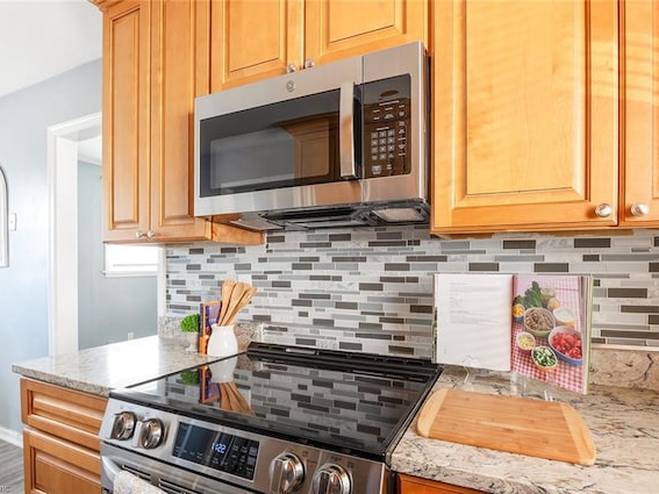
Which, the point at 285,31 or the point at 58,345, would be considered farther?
the point at 58,345

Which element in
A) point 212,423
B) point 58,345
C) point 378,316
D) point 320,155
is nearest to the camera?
point 212,423

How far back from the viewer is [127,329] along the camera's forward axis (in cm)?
438

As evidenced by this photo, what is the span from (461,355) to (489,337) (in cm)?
10

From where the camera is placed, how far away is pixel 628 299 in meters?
1.14

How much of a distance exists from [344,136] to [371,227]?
48cm

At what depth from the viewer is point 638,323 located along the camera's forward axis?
1135 millimetres

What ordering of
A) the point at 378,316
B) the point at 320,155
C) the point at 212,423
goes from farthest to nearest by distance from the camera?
the point at 378,316 → the point at 320,155 → the point at 212,423

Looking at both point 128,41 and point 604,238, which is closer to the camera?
point 604,238

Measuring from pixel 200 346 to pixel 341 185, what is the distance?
95cm

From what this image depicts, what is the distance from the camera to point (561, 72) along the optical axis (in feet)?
3.13

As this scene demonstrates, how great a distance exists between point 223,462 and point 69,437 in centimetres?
75

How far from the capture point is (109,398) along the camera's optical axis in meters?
1.19

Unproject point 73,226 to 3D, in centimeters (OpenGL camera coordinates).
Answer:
(-178, 15, -282)

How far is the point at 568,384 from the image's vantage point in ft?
3.38

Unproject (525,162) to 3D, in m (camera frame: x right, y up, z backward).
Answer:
(0.50, 0.21, -0.98)

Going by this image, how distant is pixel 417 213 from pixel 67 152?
104 inches

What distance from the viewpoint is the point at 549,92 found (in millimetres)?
963

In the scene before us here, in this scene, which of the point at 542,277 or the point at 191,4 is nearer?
the point at 542,277

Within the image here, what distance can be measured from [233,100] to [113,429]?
1045 mm

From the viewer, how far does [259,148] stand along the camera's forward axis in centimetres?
127

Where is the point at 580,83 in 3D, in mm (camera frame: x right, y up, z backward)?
(609, 397, -940)

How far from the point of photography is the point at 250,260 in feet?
5.81
